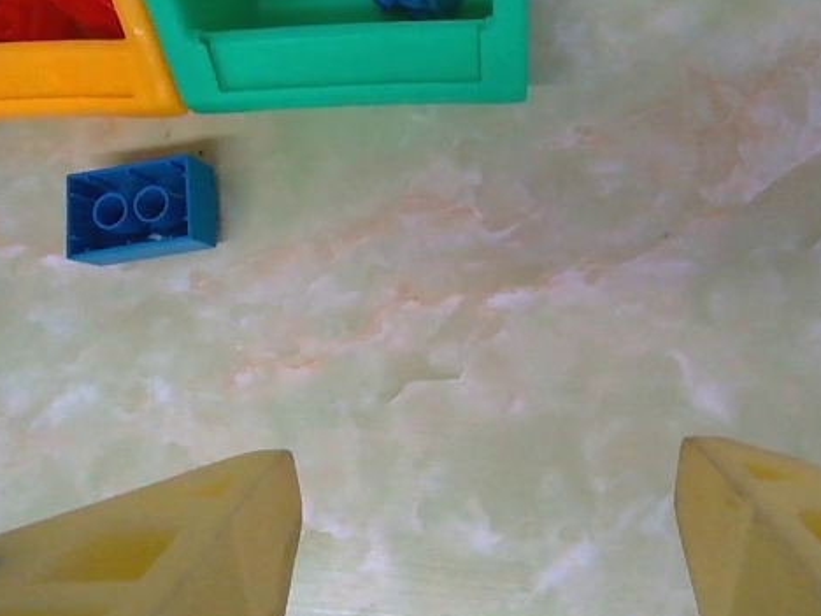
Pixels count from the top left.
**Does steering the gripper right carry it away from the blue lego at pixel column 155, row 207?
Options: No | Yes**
Yes

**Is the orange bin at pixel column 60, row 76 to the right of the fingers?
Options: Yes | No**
No

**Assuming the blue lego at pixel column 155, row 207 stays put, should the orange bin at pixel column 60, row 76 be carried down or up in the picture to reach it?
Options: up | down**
down

